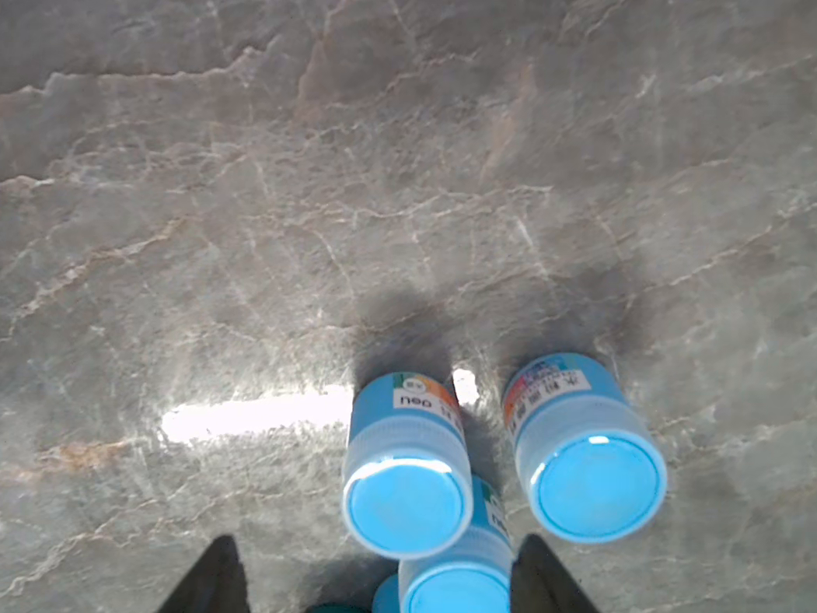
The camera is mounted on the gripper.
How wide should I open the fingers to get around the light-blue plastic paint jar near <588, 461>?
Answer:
3.2 cm
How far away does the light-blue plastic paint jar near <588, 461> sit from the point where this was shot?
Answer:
12.6 cm
